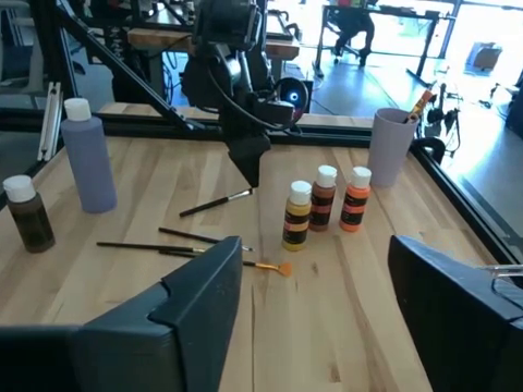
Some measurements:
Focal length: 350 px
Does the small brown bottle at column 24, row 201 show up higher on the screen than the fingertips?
yes
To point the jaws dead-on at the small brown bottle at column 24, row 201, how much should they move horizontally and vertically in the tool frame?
32.2 centimetres left, 9.9 centimetres down
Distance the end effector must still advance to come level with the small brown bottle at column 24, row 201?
roughly 28.2 centimetres
